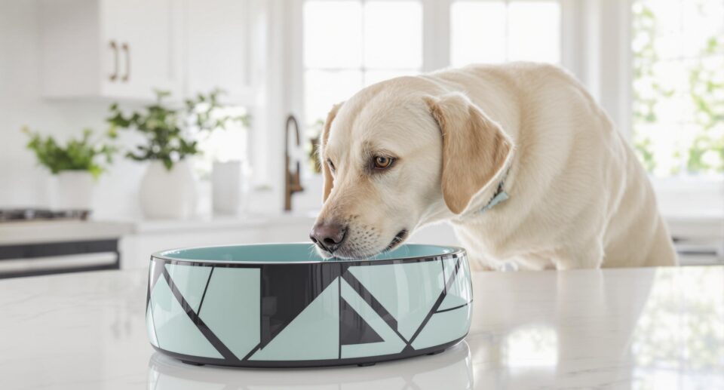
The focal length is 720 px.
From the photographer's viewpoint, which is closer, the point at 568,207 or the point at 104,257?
the point at 568,207

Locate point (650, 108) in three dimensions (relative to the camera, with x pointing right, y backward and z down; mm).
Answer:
(1761, -4410, -530)

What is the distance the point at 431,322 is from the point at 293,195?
13.0 feet

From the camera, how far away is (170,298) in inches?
17.5

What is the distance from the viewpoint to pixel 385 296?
1.40ft

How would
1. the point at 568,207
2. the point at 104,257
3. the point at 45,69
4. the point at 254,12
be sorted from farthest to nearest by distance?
1. the point at 254,12
2. the point at 45,69
3. the point at 104,257
4. the point at 568,207

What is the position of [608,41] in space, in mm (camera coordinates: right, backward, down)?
(1489, -4355, -928)

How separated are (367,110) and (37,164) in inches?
95.0

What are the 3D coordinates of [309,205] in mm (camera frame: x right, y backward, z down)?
(-322, -4441, 65)

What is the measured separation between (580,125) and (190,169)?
226 cm

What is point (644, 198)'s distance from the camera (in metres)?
1.60

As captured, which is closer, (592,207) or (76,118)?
(592,207)

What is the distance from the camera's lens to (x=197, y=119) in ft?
11.7

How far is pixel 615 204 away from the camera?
56.8 inches

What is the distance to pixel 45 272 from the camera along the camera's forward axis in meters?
2.54

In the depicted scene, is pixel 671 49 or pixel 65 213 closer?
pixel 65 213

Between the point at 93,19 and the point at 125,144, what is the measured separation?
2.40 feet

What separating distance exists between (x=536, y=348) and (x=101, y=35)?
9.71 feet

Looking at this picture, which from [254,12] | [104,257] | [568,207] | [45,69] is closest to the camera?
[568,207]

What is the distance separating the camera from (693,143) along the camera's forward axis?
4297mm

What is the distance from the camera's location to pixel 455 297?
47cm

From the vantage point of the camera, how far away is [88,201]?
3.18m

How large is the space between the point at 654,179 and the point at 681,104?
18.6 inches
